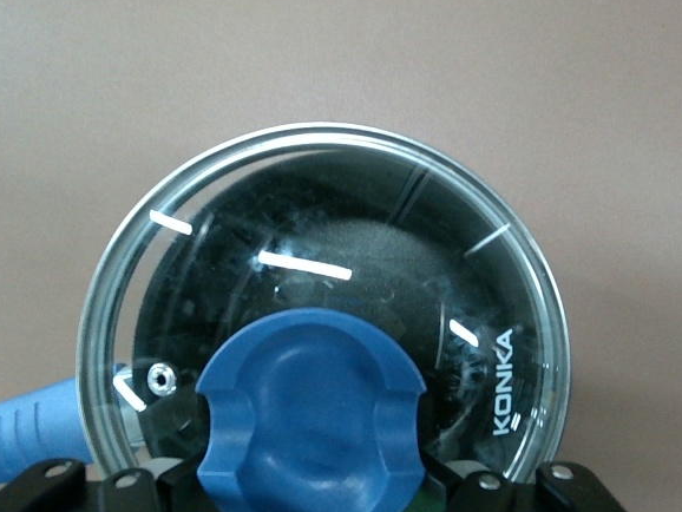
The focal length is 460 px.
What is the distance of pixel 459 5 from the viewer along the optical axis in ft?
0.832

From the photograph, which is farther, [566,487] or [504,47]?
[504,47]

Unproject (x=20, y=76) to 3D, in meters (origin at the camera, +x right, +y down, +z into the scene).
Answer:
(-0.193, -0.109, 0.277)

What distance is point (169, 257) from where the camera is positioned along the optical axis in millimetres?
168

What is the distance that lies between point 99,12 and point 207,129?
96mm

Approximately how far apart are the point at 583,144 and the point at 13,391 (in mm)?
367

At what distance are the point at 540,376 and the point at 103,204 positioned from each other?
253 mm

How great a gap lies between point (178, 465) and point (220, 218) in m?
0.085

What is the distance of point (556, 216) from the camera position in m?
0.251

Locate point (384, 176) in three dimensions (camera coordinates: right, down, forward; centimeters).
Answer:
(1.6, -3.0, 17.3)

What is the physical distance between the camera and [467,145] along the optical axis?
0.255 meters

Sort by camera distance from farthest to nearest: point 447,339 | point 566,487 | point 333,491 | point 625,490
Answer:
1. point 625,490
2. point 447,339
3. point 333,491
4. point 566,487

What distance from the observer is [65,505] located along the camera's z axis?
0.104 meters

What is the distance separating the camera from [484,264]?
0.173 m

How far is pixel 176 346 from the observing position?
6.66 inches

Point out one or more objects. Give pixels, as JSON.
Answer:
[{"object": "clear glass lid", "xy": [464, 274]}]

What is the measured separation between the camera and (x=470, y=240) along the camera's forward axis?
17.4 centimetres

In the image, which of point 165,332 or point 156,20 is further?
point 156,20
